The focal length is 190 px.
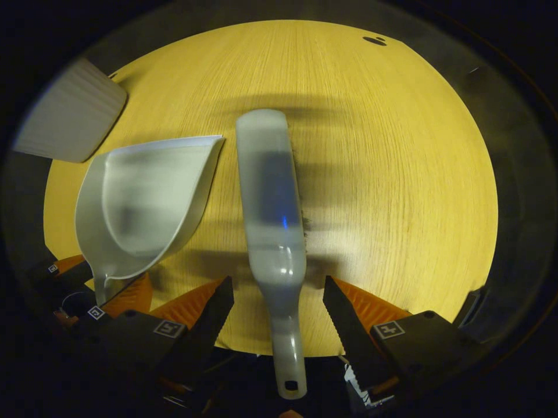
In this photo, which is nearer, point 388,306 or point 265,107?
point 388,306

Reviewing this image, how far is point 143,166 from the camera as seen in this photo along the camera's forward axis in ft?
0.614

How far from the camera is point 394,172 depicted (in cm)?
17.2

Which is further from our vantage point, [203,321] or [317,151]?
[317,151]

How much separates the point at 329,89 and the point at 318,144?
101mm

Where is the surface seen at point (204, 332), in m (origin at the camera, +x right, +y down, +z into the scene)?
(-0.039, 0.073, 0.075)

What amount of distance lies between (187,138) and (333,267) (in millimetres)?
218

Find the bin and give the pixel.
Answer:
[72,119]

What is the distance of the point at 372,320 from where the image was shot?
0.078m

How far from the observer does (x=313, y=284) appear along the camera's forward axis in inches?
6.49

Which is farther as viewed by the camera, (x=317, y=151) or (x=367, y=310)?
(x=317, y=151)

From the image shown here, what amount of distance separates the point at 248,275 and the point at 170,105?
27.1 centimetres

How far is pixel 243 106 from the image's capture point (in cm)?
19.2

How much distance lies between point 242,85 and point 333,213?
21.3cm

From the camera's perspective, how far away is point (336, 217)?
17.1 centimetres

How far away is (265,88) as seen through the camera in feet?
0.644

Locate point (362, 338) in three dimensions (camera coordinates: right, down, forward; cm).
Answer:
(4.3, 7.1, 6.7)

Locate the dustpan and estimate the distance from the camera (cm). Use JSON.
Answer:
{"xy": [147, 197], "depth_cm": 18.2}

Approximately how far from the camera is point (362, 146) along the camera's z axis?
0.585 ft

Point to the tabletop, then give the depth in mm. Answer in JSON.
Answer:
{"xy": [397, 145], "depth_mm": 176}
